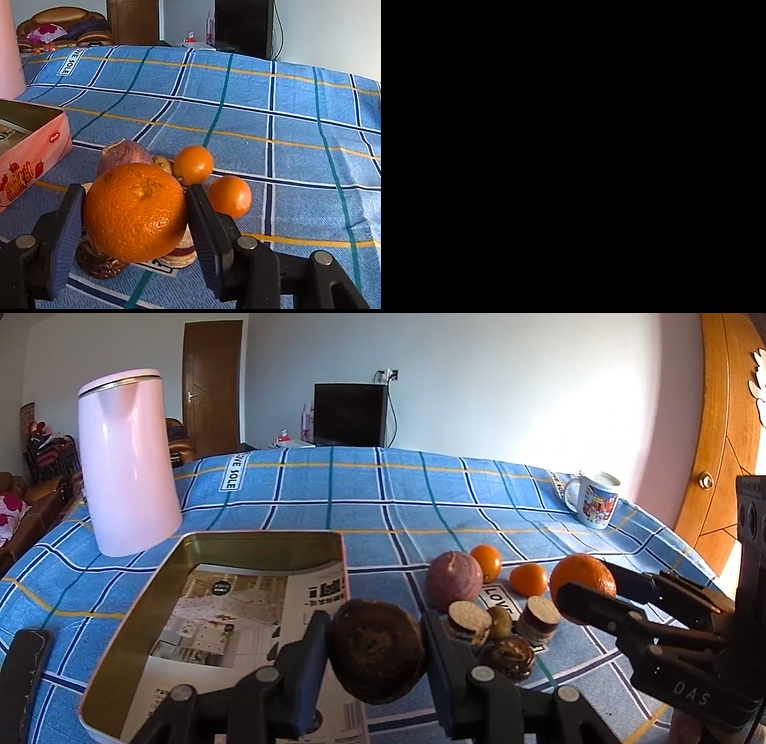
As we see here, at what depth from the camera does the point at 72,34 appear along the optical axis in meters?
2.991

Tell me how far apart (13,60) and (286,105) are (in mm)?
482

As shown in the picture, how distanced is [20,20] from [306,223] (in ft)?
14.946

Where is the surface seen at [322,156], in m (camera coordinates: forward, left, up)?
(0.300, -0.163, -0.007)

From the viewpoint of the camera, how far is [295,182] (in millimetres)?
260

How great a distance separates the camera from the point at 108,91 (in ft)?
1.398

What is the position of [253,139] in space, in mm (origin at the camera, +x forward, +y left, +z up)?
(328, -79, 17)

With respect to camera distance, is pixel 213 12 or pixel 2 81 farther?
pixel 213 12

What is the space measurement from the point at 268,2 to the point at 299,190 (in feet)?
4.891

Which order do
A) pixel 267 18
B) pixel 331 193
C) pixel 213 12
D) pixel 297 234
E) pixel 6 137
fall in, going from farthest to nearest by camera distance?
pixel 213 12, pixel 267 18, pixel 6 137, pixel 331 193, pixel 297 234

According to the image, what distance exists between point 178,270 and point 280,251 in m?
0.078

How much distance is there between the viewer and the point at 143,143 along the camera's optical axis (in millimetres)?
302

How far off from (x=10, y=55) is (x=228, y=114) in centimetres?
39.6

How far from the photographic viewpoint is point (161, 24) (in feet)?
13.733

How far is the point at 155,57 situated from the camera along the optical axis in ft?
1.513

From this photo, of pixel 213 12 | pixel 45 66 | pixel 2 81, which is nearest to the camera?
pixel 2 81

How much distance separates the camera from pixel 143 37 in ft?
13.772

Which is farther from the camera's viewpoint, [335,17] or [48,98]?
[335,17]

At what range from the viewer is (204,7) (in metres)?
2.591

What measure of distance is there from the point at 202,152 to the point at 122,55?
0.324 meters

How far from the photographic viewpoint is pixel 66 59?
1.588 ft

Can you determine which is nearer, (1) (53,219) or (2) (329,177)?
(1) (53,219)

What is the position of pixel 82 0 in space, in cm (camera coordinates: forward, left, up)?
(343.6, 161.7, 241.2)
